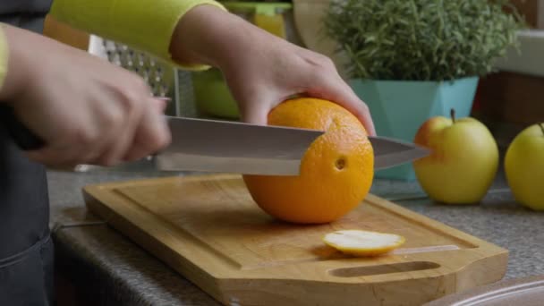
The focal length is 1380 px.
Which is the more faraway one, the apple at pixel <456, 159> or the metal grater at pixel <149, 73>?
The metal grater
What depth does the camera see the surface at <432, 254> at?
94.4 centimetres
Guess how far the cut orange piece at pixel <363, 242> is from the lens.
94.8 centimetres
